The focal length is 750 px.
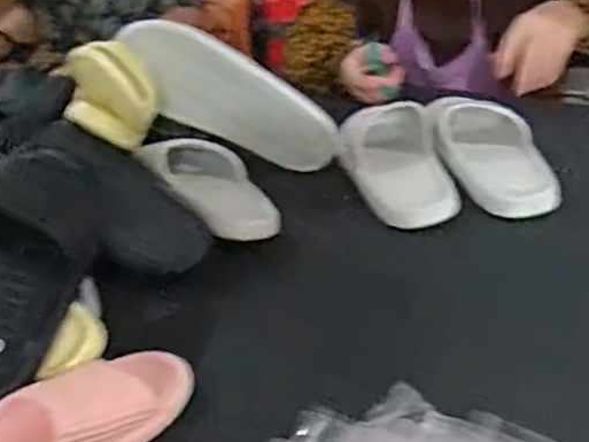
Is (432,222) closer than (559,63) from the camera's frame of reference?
Yes

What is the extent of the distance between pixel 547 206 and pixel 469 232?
3.62 inches

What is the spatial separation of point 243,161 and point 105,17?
35.30 inches

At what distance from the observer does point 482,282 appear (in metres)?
0.760

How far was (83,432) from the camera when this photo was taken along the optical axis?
0.575 m

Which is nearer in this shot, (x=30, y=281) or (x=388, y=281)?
(x=30, y=281)

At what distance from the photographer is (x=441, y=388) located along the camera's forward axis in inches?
26.92

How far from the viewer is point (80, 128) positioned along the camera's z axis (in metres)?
0.891

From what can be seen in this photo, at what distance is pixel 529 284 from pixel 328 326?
8.23 inches

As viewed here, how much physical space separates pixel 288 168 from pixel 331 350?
29.8cm

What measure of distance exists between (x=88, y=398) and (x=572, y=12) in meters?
0.719

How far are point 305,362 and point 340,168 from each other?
1.020 feet

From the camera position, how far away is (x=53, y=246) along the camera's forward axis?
694mm

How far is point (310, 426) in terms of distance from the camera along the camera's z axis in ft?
1.864

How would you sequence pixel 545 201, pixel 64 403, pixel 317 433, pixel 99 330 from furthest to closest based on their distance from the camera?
pixel 545 201
pixel 99 330
pixel 64 403
pixel 317 433

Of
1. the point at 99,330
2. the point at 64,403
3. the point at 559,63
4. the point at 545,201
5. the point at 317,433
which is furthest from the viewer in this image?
the point at 559,63

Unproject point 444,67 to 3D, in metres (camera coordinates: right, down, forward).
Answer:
(0.259, -0.264, 1.279)

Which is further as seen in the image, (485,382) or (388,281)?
(388,281)

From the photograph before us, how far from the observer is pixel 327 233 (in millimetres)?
829

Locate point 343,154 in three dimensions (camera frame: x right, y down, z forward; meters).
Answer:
(0.064, -0.084, 0.959)

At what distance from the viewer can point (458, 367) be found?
0.701 meters

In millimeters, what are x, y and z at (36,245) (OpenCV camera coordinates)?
(-223, 22, 686)

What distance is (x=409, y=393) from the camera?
563 mm
